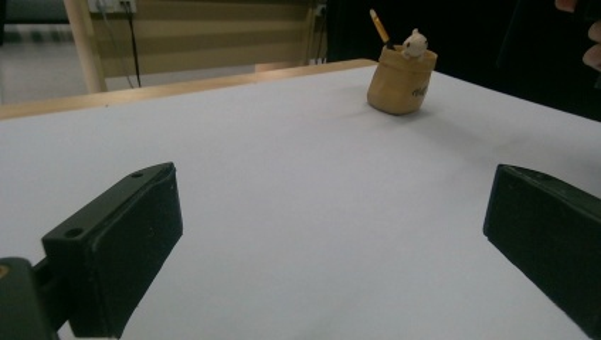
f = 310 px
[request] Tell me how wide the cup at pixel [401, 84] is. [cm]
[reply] The cup at pixel [401, 84]: about 7.2 cm.
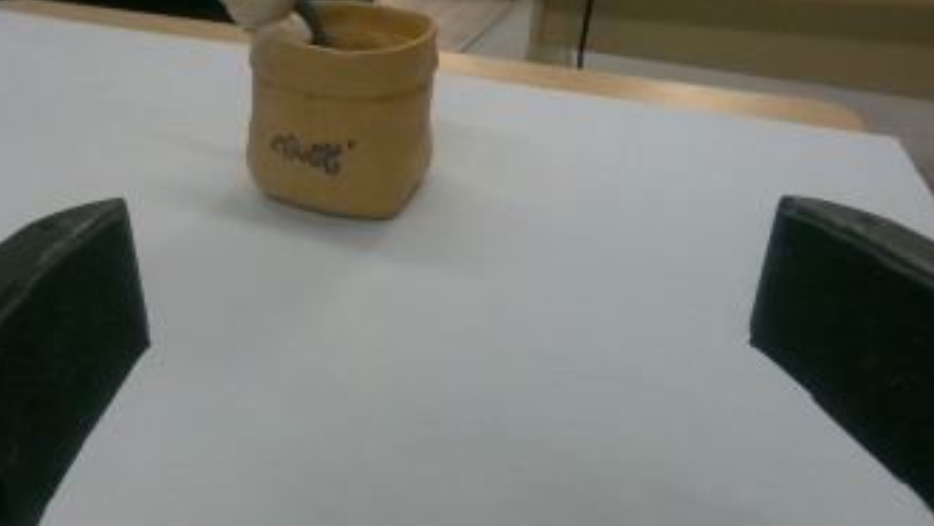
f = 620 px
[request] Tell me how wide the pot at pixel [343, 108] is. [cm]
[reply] The pot at pixel [343, 108]: about 7.4 cm.
